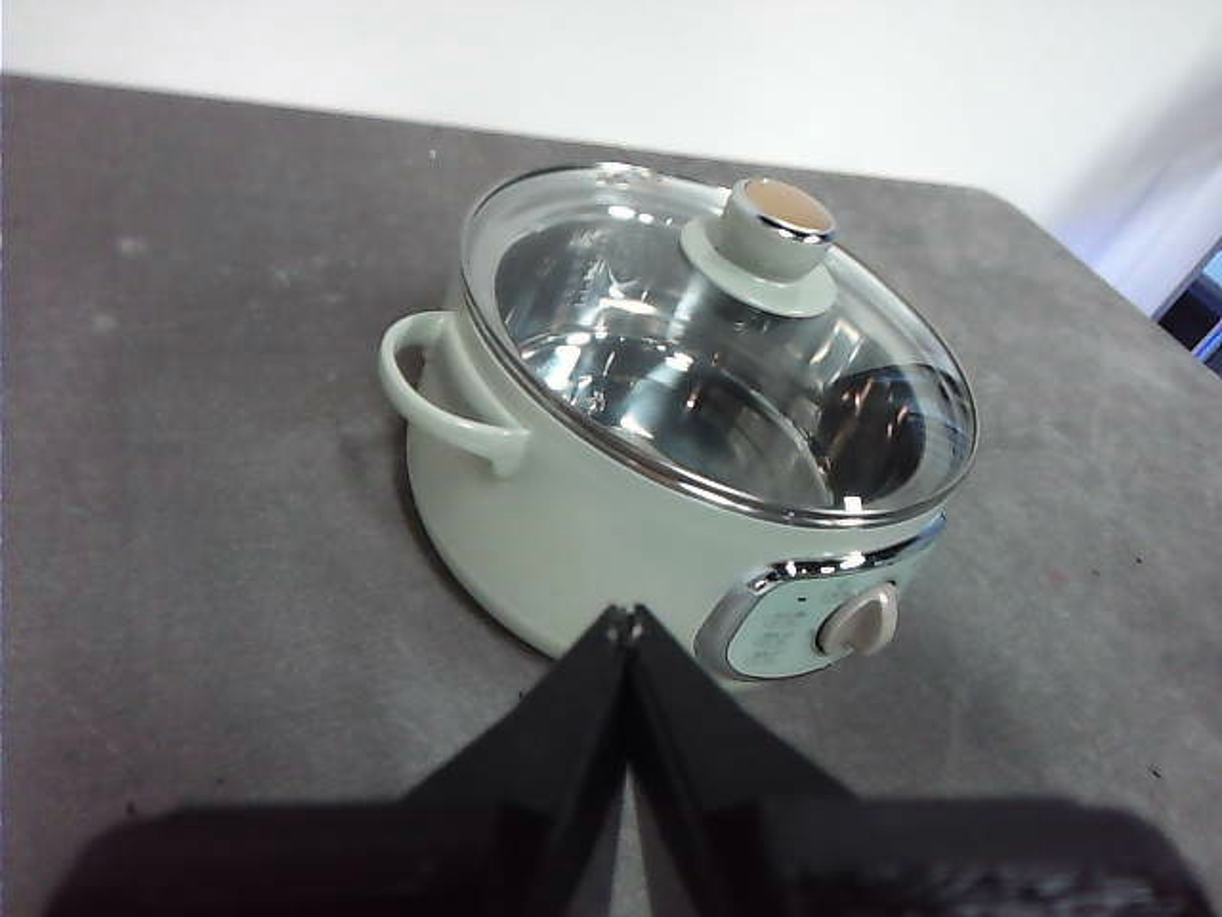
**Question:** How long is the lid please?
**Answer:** 9.2 in

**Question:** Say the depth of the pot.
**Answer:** 18.7 in

